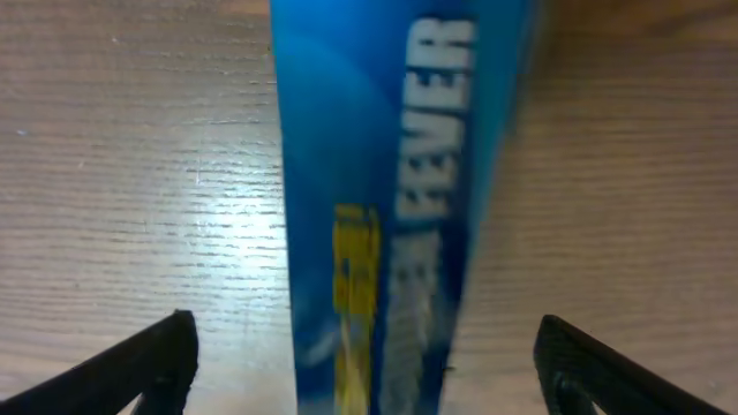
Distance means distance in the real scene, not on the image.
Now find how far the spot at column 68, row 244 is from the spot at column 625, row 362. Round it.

20cm

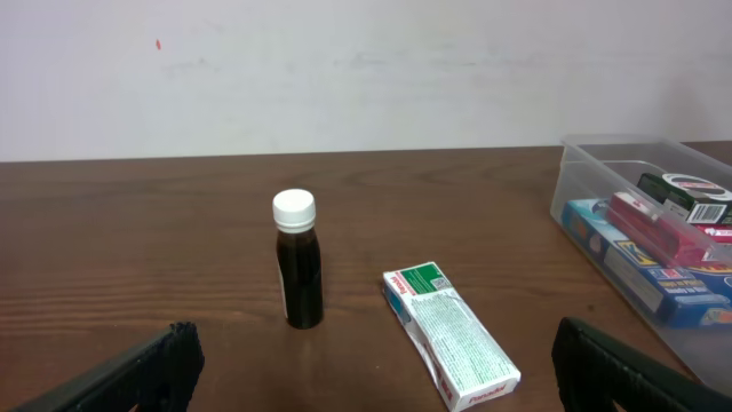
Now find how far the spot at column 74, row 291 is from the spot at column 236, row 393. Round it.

20cm

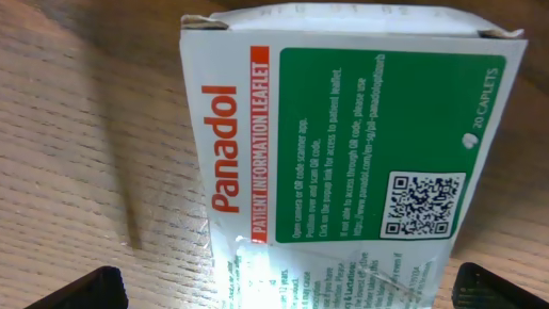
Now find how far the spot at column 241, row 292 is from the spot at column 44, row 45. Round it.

7cm

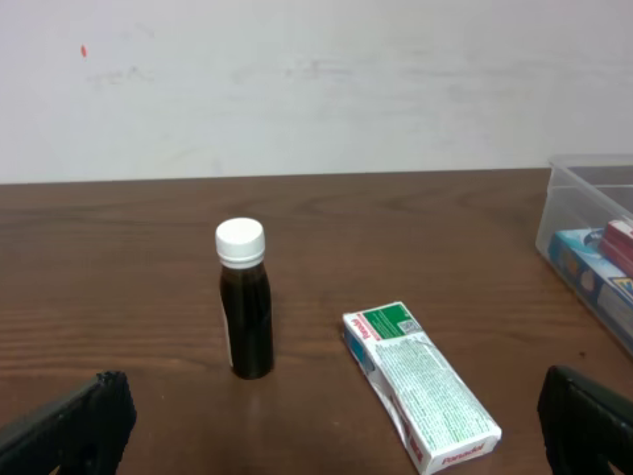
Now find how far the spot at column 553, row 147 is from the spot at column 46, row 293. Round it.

67cm

